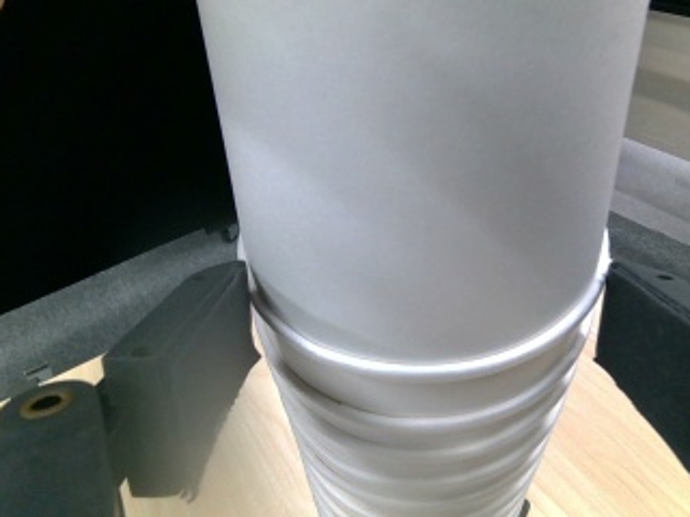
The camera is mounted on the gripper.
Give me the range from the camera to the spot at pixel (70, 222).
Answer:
Close to 1.183 m.
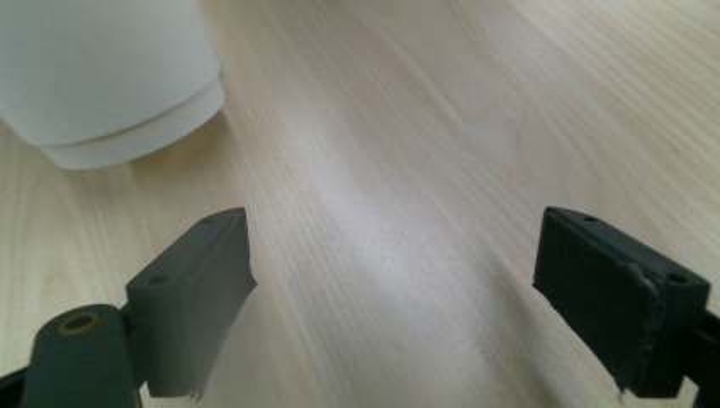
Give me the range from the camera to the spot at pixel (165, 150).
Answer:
Close to 0.150 m.
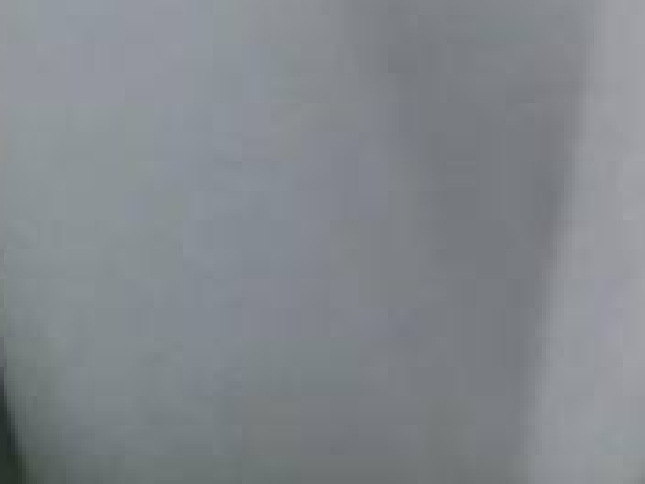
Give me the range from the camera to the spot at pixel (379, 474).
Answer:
Close to 0.061 m.
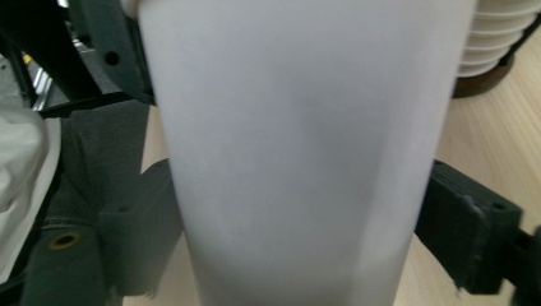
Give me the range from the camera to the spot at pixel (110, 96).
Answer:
Close to 0.460 m.
